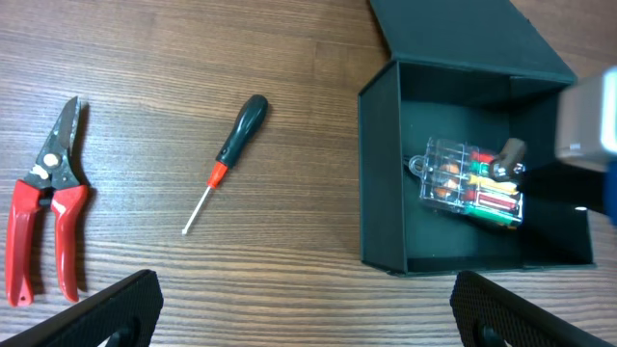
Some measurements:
1. Which side edge, left or right, would the lid near (x=474, y=34) leave the frame through if it took the longest horizontal path out?
Left.
2. For someone facing the lens head-on, which arm, right or left, would have to reach across their body to touch the lid near (x=474, y=34)?
Right.
3. If y increases upward from the bottom of the image, is the y of the lid near (x=474, y=34) minus the y of the dark-handled screwdriver near (x=252, y=116) positive or negative?
Positive.
